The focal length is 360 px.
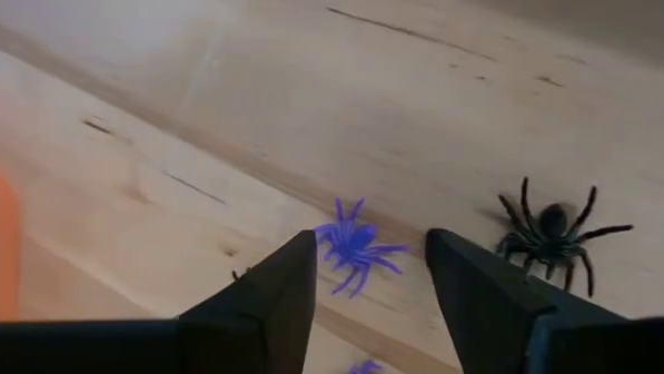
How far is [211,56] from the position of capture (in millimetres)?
113

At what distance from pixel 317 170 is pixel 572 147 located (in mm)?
68

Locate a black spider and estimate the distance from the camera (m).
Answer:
(553,233), 0.091 m

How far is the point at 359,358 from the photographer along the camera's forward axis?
5.08 inches

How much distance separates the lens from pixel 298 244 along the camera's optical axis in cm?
9.3

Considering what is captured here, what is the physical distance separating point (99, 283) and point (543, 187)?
18.7cm

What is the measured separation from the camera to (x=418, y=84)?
0.09 metres

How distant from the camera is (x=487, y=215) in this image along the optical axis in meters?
0.10

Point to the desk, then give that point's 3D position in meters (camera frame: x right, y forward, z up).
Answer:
(451, 106), at (0.031, 0.092, 0.021)

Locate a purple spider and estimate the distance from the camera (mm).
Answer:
(353,244), 115 mm

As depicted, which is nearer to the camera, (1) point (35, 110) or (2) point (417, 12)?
(2) point (417, 12)

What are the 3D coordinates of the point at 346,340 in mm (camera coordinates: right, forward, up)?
(5, 128, -54)

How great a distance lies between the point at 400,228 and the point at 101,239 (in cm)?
13.3

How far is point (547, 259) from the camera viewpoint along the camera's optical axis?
0.09 metres

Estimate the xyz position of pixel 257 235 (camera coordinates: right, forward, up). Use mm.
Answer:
(-26, 129, -17)

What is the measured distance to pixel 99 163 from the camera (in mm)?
147

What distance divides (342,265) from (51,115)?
0.13 m

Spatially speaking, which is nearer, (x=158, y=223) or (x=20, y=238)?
(x=158, y=223)

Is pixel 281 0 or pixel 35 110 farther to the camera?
pixel 35 110

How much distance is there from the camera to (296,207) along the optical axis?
11.9cm
